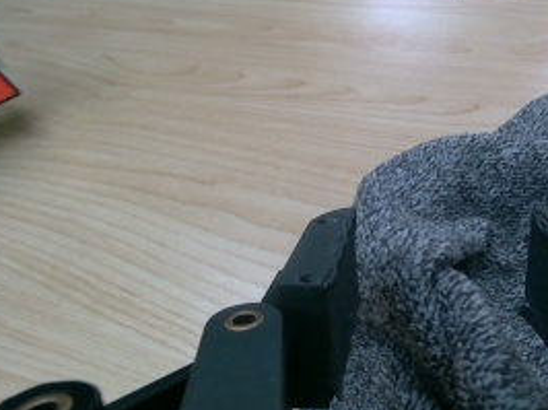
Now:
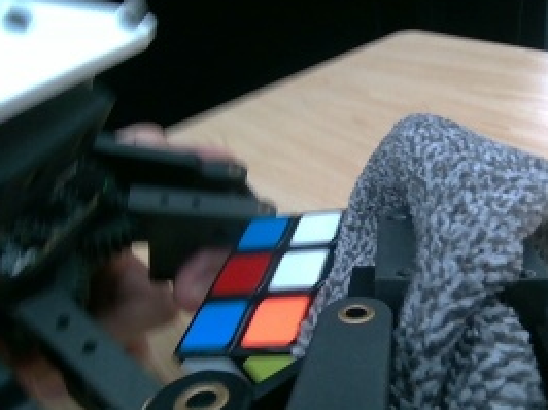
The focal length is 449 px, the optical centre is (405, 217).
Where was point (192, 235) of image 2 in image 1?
out of view
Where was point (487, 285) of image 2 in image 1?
moved
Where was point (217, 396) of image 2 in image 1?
on the gripper
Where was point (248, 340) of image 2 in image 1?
out of view
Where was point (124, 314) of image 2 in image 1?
out of view
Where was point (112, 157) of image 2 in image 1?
out of view
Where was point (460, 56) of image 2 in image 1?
out of view
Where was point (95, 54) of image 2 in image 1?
out of view
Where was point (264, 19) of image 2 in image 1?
out of view
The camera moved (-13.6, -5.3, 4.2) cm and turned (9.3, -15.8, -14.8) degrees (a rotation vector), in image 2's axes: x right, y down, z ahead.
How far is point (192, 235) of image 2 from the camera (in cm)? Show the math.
In image 1: out of view, so can't triangulate
Depth by eye ≈ 16.4 cm
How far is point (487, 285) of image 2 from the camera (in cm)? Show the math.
In image 1: it moved, so can't triangulate
Depth by eye ≈ 7.3 cm
